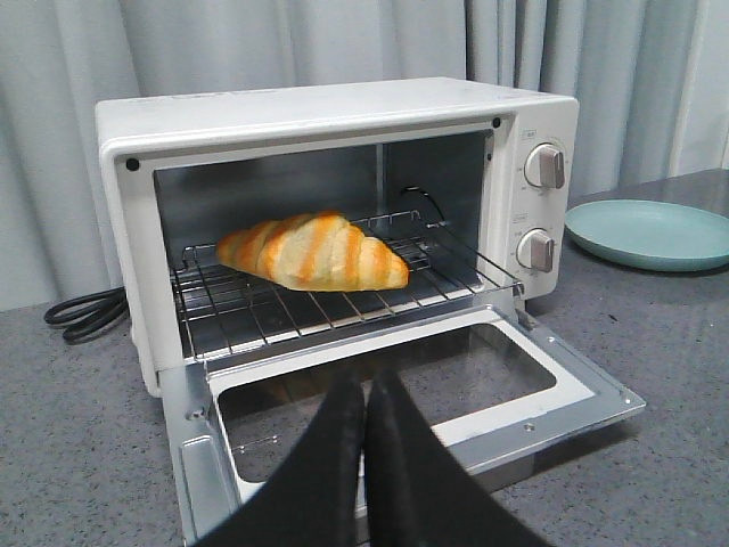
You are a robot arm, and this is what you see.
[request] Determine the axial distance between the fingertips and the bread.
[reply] 0.28 m
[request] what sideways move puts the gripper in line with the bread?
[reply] 0.03 m left
